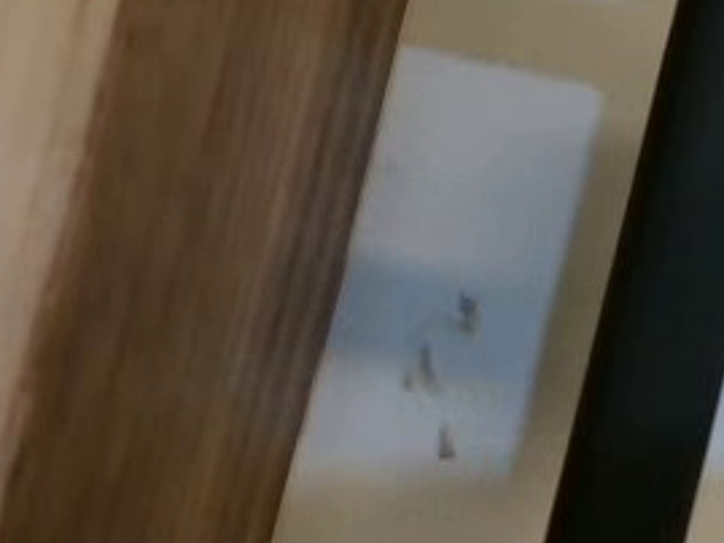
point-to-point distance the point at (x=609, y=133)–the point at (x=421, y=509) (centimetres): 6.5
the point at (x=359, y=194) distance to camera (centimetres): 25.2
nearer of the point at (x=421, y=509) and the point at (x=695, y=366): point at (x=695, y=366)
